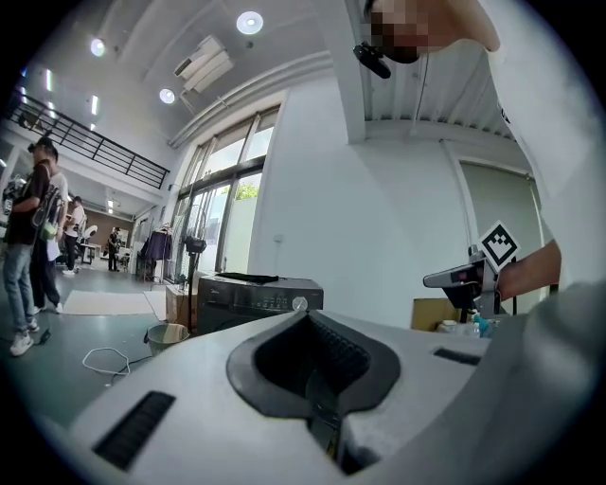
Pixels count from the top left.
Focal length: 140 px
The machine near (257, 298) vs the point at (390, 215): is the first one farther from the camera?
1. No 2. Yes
1
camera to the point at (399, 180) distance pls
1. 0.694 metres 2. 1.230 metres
2
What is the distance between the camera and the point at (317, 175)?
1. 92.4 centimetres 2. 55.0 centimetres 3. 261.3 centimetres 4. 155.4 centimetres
4
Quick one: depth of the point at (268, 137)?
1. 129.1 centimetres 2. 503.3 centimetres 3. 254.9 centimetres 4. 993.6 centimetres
3
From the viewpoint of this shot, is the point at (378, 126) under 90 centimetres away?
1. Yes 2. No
2
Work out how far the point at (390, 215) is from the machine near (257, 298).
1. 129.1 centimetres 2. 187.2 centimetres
1
